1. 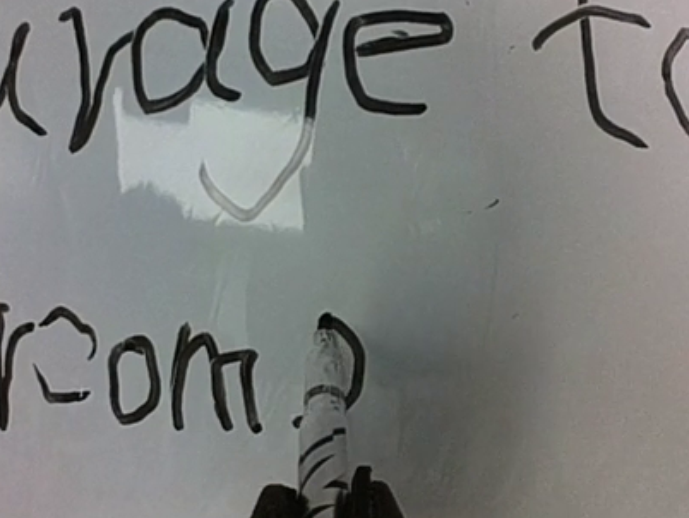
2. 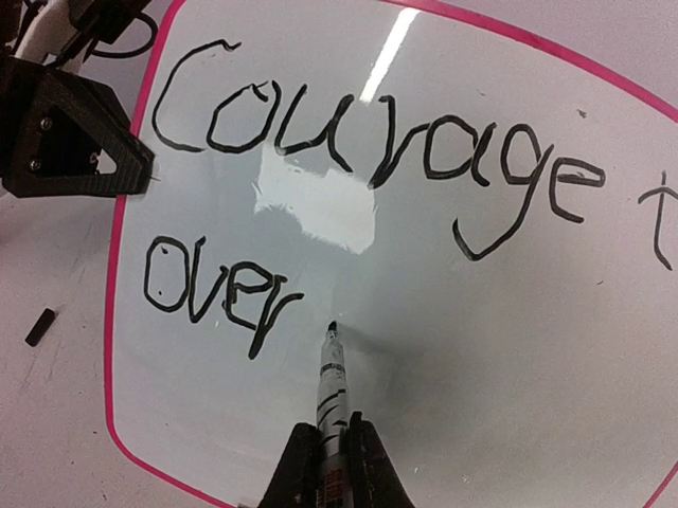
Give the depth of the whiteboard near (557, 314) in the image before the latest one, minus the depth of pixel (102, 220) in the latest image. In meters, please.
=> -0.254 m
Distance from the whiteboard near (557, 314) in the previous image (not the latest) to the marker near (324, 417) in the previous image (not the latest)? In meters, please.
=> 0.063 m
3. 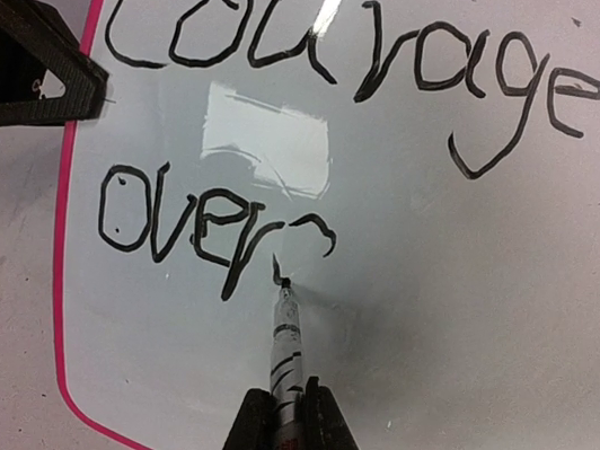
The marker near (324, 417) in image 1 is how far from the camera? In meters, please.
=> 0.142 m
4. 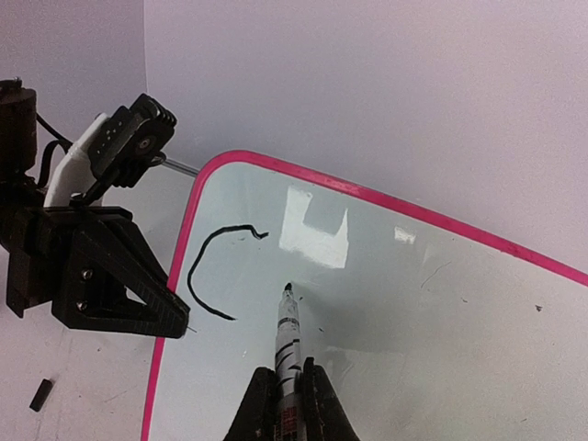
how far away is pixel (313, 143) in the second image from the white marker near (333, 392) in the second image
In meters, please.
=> 0.090 m
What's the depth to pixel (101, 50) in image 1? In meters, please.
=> 0.129 m
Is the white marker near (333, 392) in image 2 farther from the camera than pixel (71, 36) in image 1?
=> Nope
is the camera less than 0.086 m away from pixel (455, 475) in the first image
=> Nope
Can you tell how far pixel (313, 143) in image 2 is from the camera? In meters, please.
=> 0.135 m
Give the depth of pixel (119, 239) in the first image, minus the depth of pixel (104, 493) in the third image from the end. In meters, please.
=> -0.050 m
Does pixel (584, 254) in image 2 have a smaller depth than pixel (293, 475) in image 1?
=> Yep
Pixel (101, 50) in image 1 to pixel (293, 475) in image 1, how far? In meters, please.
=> 0.122 m
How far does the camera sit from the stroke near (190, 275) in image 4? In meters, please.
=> 0.159 m
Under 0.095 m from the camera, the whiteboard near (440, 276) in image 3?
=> Nope
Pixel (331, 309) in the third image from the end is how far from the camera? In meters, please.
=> 0.145 m
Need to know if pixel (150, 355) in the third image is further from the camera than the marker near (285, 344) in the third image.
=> Yep
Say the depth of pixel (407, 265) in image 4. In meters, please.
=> 0.132 m
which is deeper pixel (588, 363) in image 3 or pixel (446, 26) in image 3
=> Pixel (588, 363) in image 3
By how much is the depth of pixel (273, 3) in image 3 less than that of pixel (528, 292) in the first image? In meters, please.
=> 0.021 m
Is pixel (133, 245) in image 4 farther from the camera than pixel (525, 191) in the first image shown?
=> Yep
